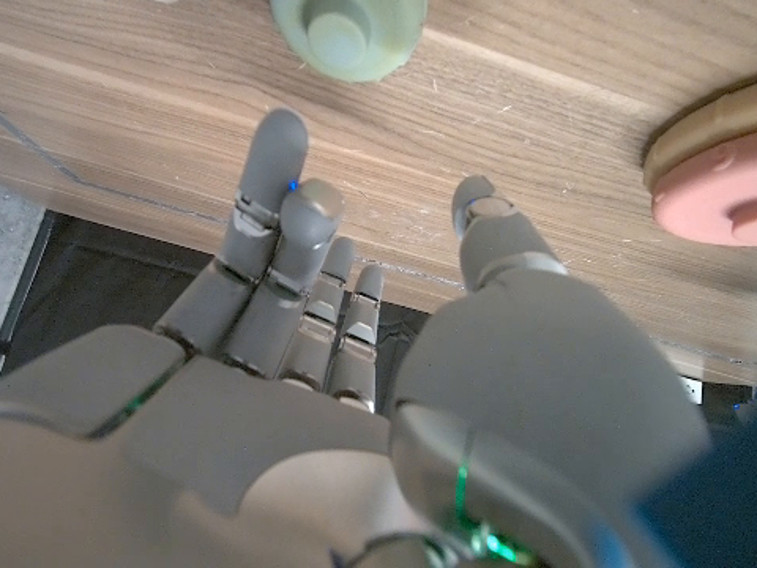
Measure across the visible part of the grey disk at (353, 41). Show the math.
Real span ≈ 5.5 cm
Edges: (286, 41), (417, 41)
Span in pixels = 417 - 286 = 131 px
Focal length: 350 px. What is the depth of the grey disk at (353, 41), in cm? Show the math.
Depth = focal length × real span / span in pixels = 350 × 5.5 / 131 = 14.7 cm
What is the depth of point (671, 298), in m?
0.38
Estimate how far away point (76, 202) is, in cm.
60.7
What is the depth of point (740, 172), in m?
0.14
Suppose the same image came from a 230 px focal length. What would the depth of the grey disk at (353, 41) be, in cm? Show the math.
Depth = focal length × real span / span in pixels = 230 × 5.5 / 131 = 9.7 cm
